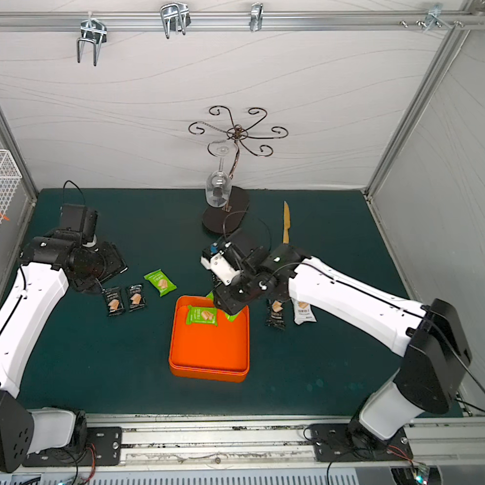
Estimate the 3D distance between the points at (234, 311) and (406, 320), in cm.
32.1
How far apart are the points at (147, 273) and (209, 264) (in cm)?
30.0
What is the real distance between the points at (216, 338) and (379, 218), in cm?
73.9
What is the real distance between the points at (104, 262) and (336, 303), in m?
0.430
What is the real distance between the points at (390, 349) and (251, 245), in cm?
26.1
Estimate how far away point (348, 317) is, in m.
0.516
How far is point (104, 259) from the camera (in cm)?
72.4
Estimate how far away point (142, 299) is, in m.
0.961
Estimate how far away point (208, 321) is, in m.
0.918
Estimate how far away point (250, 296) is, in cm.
68.8
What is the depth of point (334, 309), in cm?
52.7
